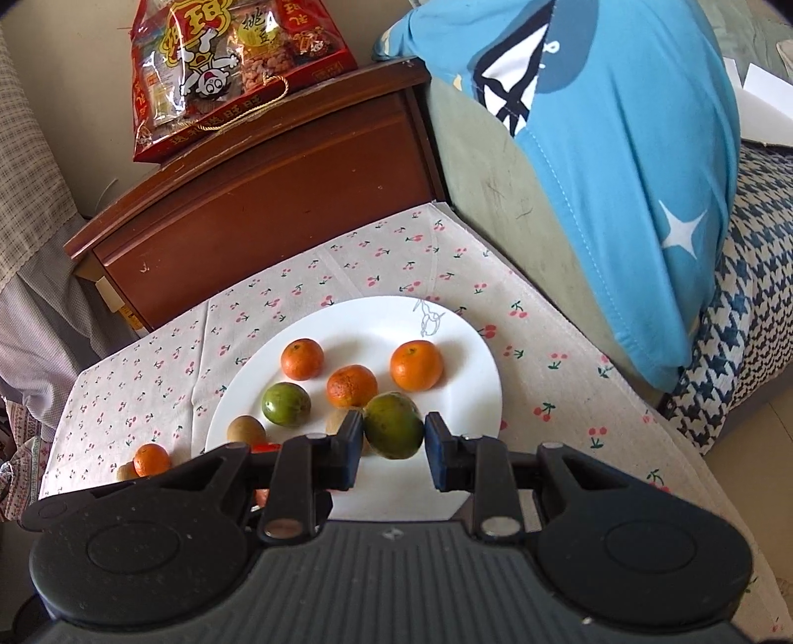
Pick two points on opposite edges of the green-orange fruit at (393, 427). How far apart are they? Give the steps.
Physical size ≈ 2.6 cm
Opposite edges: (393, 392), (393, 459)
Size in the image = 459 - 392 = 67 px
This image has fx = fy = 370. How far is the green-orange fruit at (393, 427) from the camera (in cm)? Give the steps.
Depth = focal length · physical size / size in the image = 370 · 2.6 / 67 = 14.4 cm
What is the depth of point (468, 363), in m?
0.218
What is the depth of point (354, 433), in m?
0.118
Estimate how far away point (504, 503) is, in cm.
6.4
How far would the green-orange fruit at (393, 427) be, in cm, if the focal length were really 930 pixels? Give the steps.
Depth = focal length · physical size / size in the image = 930 · 2.6 / 67 = 36.1 cm
